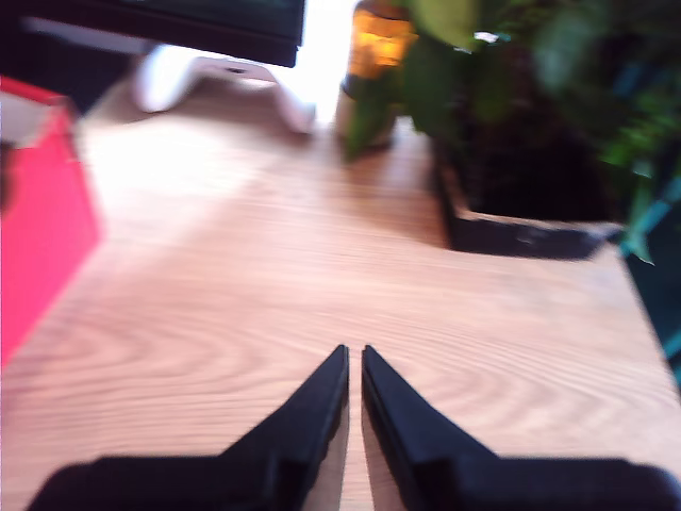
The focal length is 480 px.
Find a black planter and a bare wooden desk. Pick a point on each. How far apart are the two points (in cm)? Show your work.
Black planter: at (520, 229), depth ≈ 34.3 cm
Bare wooden desk: at (266, 287), depth ≈ 32.6 cm
Gap in the image plane ≈ 18.2 cm
Depth gap = 34.3 − 32.6 = 1.7 cm
Straight-line distance = √(gap in the image plane² + depth gap²) = √(18.2² + 1.7²) = 18.3 cm
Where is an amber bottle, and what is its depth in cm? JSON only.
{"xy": [383, 37], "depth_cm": 35.9}
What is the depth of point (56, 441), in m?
0.248
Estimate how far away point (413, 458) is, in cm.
7.6
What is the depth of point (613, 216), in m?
0.352
